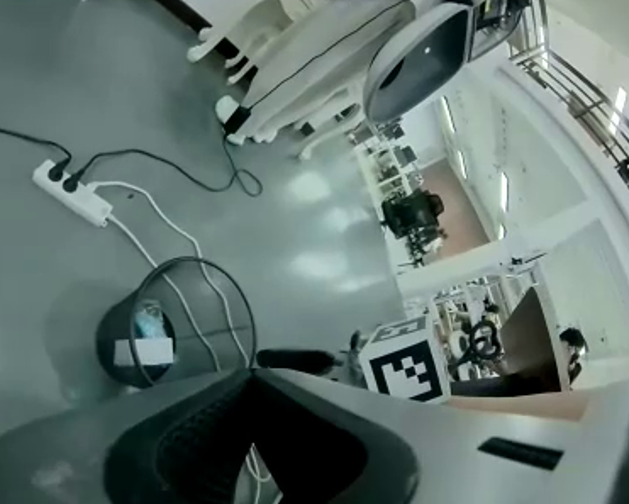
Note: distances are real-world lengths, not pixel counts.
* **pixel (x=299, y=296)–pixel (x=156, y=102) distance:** 97.1 cm
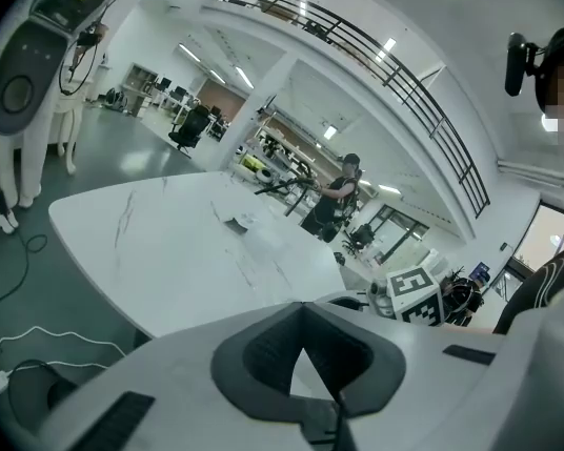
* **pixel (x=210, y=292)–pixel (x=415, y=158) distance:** 320.1 cm
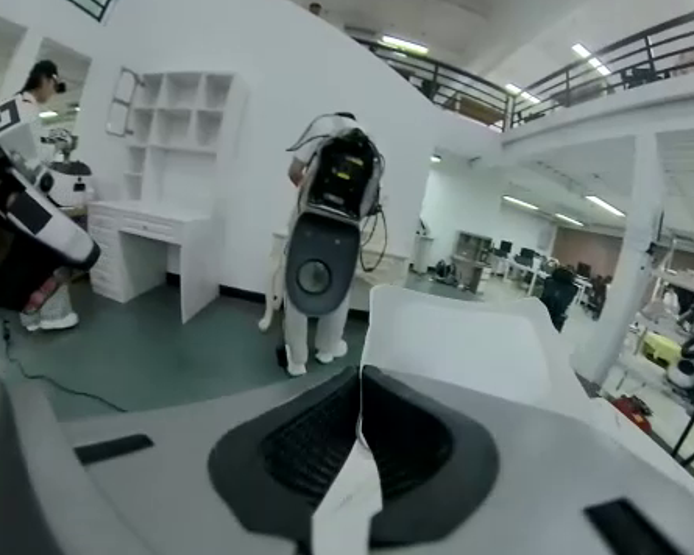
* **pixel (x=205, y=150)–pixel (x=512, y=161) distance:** 416.7 cm
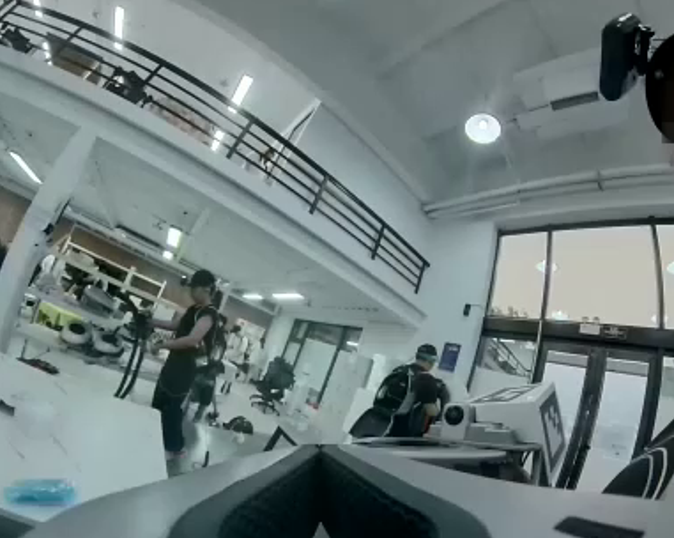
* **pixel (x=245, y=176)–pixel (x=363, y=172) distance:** 227.8 cm
